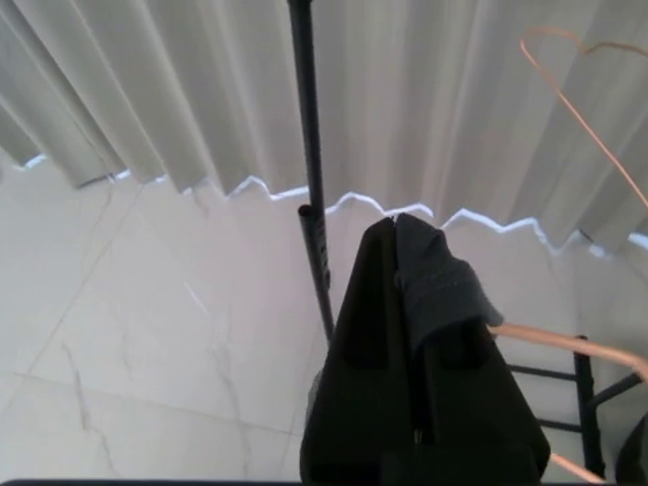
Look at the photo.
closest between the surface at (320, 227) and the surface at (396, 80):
The surface at (320, 227)
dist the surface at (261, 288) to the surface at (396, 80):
0.75 m
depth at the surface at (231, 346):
1.33 m
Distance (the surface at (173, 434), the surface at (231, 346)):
0.27 m
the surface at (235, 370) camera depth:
1.29 m
